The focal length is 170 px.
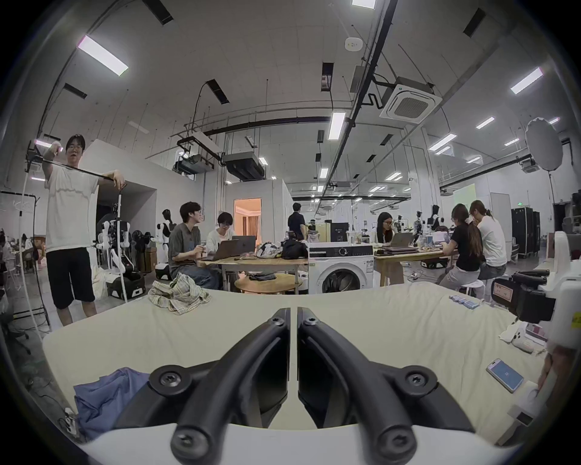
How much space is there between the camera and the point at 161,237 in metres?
3.06

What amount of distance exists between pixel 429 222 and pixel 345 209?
4.87 m

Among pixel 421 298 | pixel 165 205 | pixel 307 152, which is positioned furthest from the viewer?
pixel 307 152

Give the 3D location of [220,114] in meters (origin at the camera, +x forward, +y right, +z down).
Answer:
(4.647, -2.377, -4.026)

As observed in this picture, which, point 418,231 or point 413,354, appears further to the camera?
point 418,231

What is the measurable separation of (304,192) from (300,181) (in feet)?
1.98

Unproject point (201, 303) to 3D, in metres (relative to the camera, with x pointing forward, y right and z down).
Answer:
(0.835, -0.498, 0.397)

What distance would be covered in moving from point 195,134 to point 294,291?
416.9 centimetres

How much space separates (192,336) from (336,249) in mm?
1223

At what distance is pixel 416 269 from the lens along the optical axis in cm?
330.0

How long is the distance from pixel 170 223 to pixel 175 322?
134.78 inches

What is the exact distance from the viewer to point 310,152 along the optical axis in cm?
791.8

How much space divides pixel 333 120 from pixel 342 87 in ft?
6.54

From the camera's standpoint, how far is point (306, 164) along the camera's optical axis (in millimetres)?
8226

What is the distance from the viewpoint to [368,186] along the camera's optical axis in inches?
324.91

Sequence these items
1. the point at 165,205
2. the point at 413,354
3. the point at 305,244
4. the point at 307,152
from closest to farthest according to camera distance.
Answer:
the point at 413,354 → the point at 305,244 → the point at 165,205 → the point at 307,152

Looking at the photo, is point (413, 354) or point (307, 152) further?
point (307, 152)

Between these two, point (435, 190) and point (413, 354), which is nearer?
point (413, 354)

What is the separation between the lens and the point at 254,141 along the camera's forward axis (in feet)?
22.33

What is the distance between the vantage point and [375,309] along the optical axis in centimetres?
74.5

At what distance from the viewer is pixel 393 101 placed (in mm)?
2154

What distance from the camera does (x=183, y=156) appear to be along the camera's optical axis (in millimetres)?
4683

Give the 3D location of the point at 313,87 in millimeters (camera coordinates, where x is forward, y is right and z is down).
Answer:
(3897, 676, -4301)
